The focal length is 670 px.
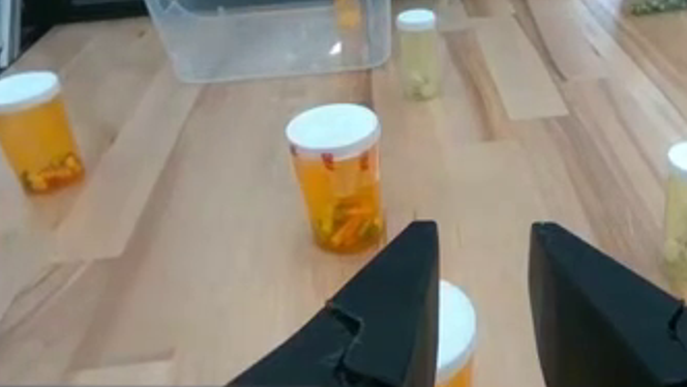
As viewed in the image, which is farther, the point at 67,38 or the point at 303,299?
the point at 67,38

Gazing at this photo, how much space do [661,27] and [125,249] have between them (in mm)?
457

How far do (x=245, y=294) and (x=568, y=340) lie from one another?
26.7cm

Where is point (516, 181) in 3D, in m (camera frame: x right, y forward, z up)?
(0.103, 0.388, 0.007)

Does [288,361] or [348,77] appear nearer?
[288,361]

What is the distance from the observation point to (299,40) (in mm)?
538

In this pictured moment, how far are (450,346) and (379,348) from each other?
14.5 centimetres

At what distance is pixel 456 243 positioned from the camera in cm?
35.0

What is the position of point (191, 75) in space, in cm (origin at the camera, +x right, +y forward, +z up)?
(-12.2, 56.4, 9.7)

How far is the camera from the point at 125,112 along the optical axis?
530 millimetres

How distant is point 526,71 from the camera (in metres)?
0.507

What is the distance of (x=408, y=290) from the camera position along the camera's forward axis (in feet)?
0.263

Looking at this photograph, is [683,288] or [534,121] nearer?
[683,288]

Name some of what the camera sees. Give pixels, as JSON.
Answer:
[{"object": "amber bottle", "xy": [447, 356]}]

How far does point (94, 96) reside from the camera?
564 millimetres

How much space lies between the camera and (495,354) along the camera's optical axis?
0.286 m

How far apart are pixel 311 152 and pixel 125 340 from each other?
120 millimetres

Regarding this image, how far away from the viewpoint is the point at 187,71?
0.562 meters
